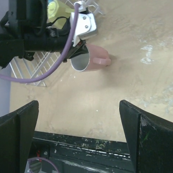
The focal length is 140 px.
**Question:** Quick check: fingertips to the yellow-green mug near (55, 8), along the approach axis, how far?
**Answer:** I'd say 39.3 cm.

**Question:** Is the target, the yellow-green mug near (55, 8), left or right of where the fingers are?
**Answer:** I'm going with left.

